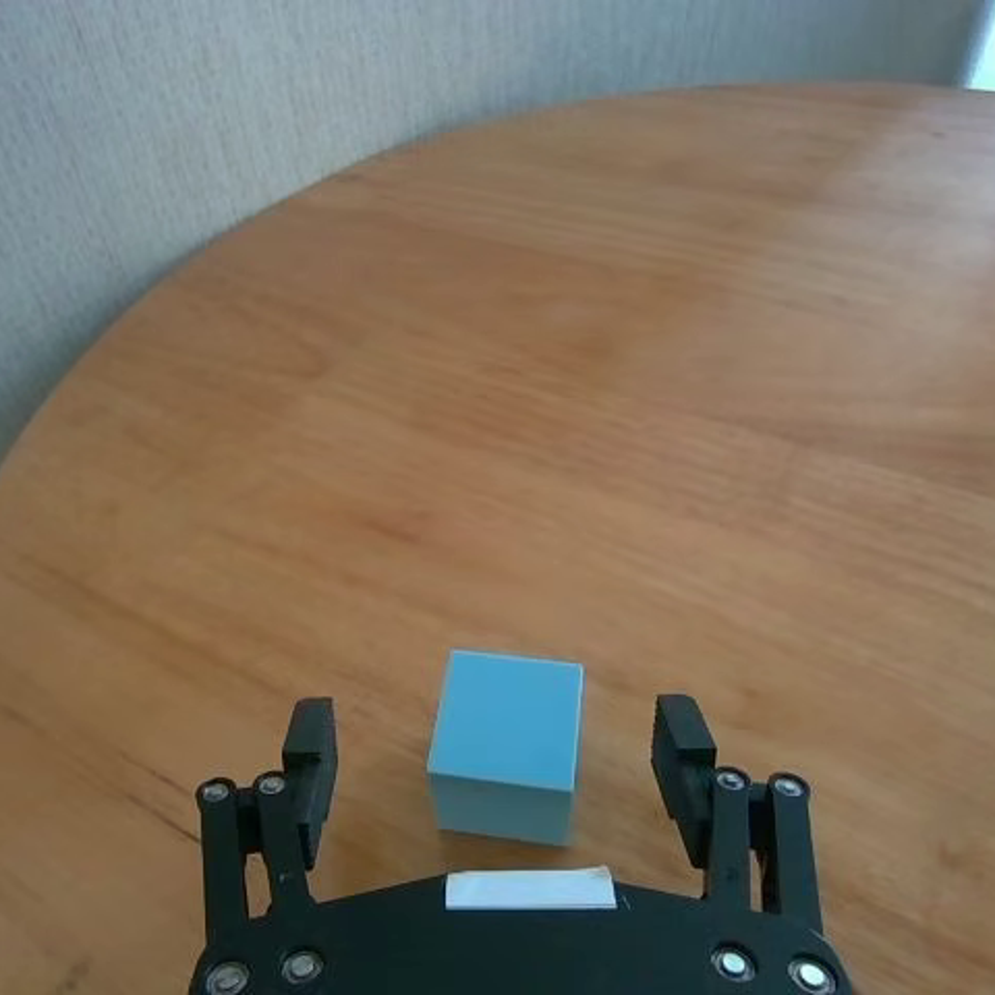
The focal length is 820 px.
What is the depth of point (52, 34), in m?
0.306
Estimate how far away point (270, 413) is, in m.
0.298
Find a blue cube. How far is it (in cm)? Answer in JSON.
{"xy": [502, 765], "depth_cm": 16.6}
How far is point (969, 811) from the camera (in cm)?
18.0
